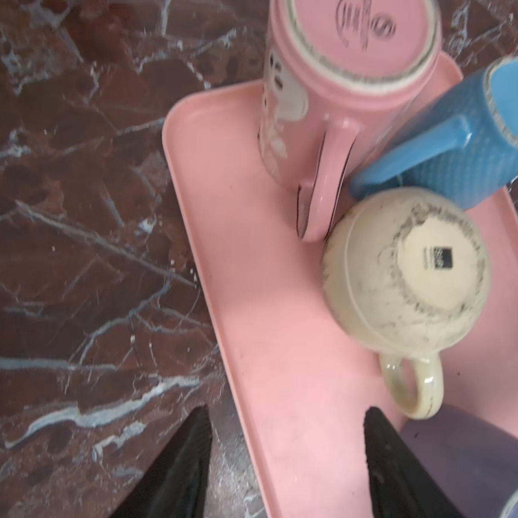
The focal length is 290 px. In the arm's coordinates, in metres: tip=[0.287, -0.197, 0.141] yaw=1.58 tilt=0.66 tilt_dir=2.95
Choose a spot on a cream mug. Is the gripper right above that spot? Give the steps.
Cream mug: pixel (406, 270)
Where the gripper would land: (262, 364)
Error right in the image ≈ 0.068 m
Error up in the image ≈ 0.054 m
Image right, in the arm's axes = (cos(yaw), sin(yaw)) = (cos(1.58), sin(1.58)) = (-0.009, 1.000)
Image up, in the arm's axes = (-sin(yaw), cos(yaw)) = (-1.000, -0.009)
Move = error right * image right + error up * image up = 0.068 * (-0.009, 1.000) + 0.054 * (-1.000, -0.009) = (-0.055, 0.068) m
New position = tip + move = (0.287, -0.197) + (-0.055, 0.068) = (0.232, -0.129) m
Length of the move = sqrt((-0.055)^2 + 0.068^2) = 0.087 m
Lined up (within 0.02 m)? 0.087 >= 0.02, so no
